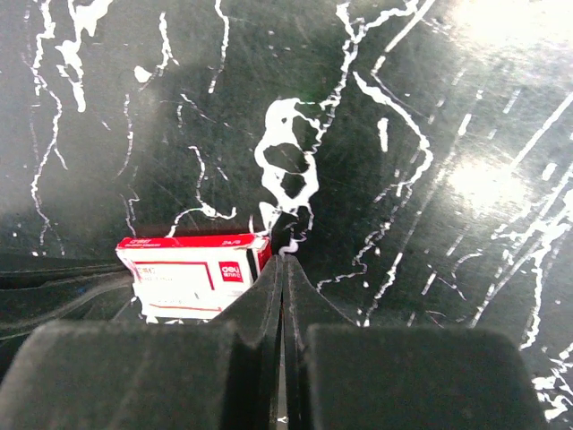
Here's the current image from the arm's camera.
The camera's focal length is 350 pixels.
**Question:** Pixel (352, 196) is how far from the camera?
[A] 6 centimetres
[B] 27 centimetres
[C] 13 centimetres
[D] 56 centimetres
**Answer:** C

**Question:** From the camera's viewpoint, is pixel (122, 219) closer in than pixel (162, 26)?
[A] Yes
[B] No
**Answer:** B

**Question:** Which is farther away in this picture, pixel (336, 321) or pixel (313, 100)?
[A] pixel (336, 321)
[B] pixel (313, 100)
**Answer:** B

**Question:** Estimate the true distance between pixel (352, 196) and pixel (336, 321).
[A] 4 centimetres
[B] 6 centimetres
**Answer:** B

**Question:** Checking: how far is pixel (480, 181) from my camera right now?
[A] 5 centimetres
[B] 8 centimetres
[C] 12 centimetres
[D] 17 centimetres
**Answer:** C

